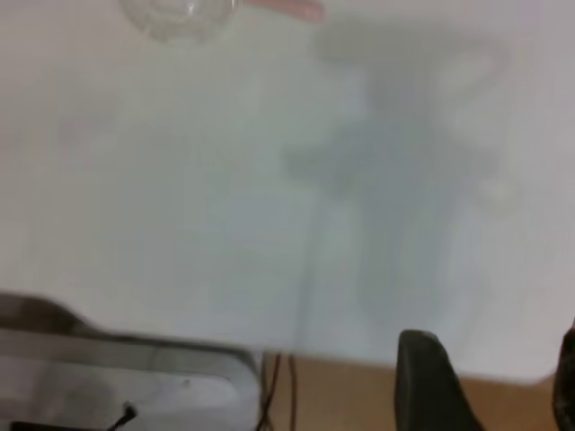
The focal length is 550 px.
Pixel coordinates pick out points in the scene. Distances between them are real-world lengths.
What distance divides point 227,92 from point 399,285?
0.214 meters

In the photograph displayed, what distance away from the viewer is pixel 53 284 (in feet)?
1.513

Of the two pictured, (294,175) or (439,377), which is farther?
(294,175)

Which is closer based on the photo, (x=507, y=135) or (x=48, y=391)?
(x=507, y=135)

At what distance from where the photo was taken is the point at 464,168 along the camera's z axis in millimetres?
437

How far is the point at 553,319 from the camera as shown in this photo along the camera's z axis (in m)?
0.474

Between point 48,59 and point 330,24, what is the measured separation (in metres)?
0.209

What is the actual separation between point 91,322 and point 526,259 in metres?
0.371

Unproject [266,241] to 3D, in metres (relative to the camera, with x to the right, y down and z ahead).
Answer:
(-0.013, 0.017, 0.453)

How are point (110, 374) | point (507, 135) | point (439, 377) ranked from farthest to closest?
point (110, 374) → point (507, 135) → point (439, 377)

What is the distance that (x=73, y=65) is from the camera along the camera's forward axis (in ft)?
1.343

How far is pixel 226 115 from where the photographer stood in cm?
42.3

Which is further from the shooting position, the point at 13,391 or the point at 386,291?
the point at 13,391

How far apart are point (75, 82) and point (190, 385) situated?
498 millimetres

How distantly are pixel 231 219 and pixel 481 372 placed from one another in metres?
0.258

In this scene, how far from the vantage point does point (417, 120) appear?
1.398 ft

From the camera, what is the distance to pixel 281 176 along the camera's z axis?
438mm

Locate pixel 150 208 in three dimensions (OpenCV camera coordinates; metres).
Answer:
(-0.107, -0.009, 0.444)

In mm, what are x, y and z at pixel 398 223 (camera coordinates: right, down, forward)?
(95, 2, 449)

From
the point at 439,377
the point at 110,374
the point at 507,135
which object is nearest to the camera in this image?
the point at 439,377

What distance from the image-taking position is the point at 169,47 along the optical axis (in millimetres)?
408

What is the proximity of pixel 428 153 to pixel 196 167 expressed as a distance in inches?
7.24

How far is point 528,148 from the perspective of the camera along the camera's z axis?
0.433 metres
